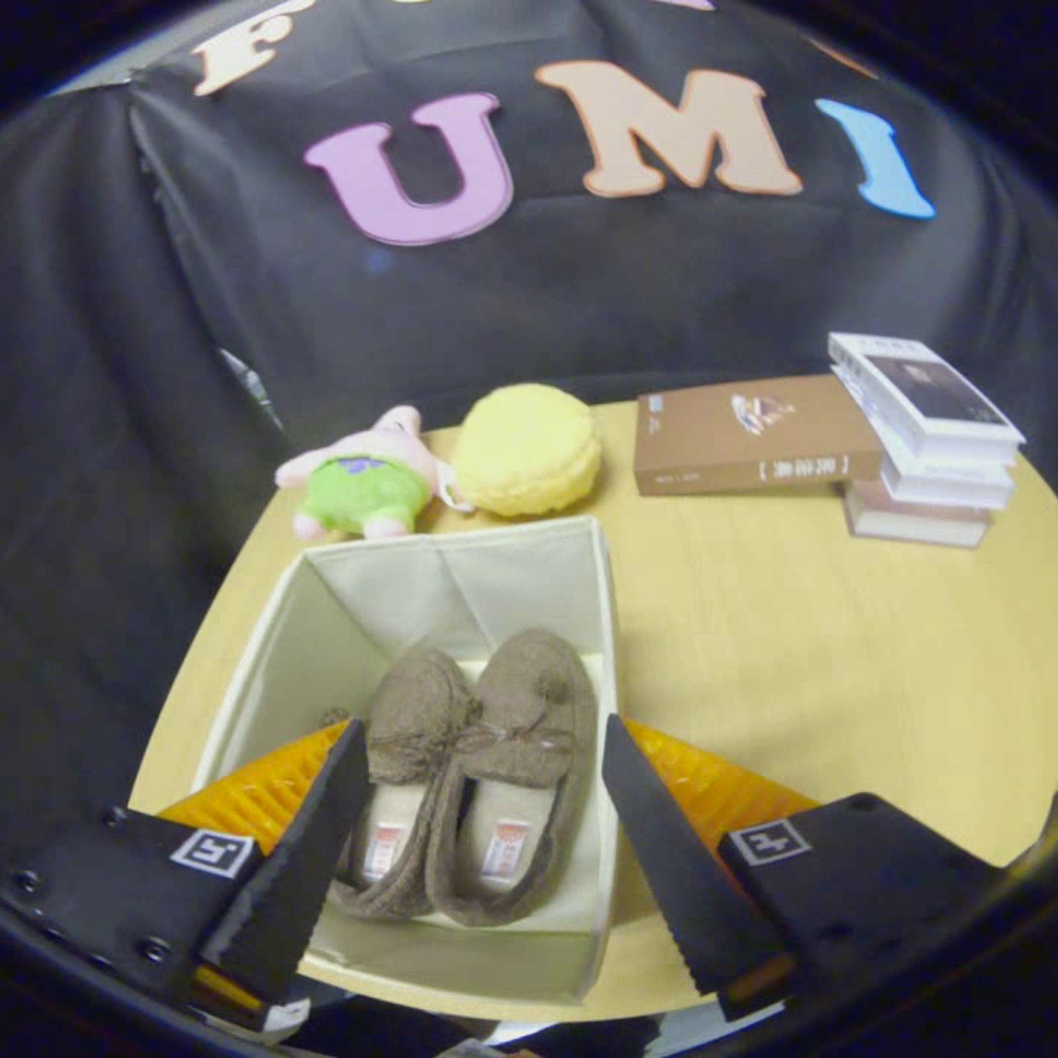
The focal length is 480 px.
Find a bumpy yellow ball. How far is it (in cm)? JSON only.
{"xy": [528, 457], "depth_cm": 46.1}
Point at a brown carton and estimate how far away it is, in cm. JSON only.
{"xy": [776, 431], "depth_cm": 43.8}
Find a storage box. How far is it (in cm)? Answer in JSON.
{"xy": [456, 589], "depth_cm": 31.4}
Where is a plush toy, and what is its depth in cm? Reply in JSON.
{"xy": [371, 475], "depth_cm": 49.9}
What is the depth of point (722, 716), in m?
0.31
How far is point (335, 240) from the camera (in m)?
0.62
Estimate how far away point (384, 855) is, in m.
0.27
